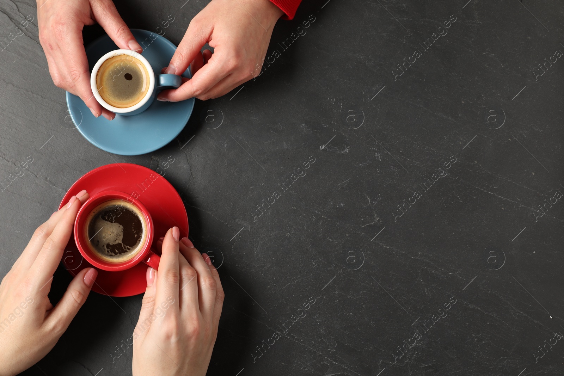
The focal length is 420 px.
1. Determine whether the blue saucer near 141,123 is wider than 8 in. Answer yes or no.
no
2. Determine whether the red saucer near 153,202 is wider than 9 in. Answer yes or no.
no
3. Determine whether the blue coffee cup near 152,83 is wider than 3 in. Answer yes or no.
no
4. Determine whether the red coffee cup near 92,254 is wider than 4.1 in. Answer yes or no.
no
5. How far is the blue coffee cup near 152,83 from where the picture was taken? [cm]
I'd estimate 38.1 cm.
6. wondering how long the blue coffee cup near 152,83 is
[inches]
It measures roughly 3.2 in.
